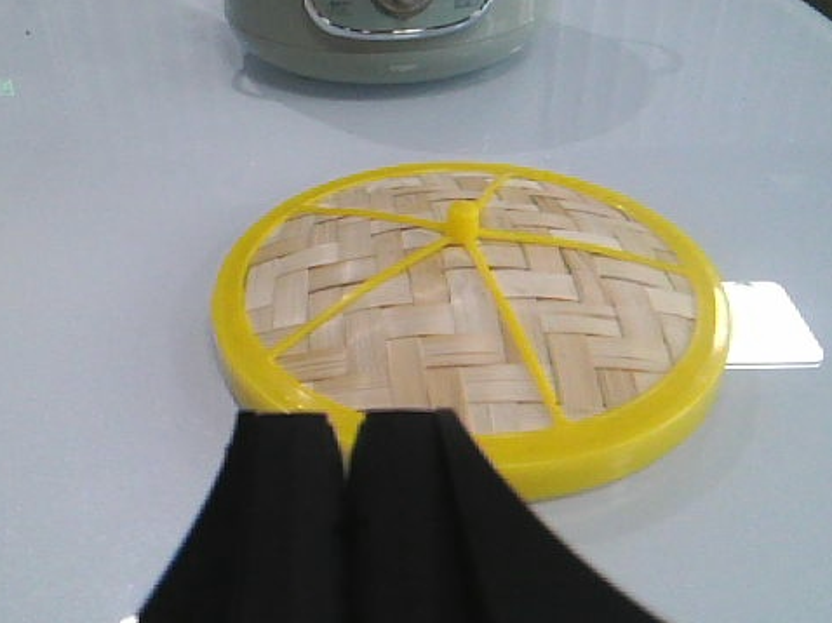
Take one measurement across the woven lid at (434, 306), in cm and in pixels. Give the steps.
Actual size ≈ 21.6 cm
Endpoints: (234, 249), (716, 386)
Apparent size = √((716 − 234)² + (386 − 249)²) = 501 px
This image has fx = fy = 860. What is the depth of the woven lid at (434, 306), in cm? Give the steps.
Depth = focal length × actual size ÷ apparent size = 860 × 21.6 ÷ 501 = 37.1 cm
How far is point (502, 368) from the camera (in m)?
0.32
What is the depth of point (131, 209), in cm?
49.0
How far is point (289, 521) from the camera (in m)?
0.09
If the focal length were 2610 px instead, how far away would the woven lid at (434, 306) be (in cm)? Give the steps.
Depth = focal length × actual size ÷ apparent size = 2610 × 21.6 ÷ 501 = 112.5 cm
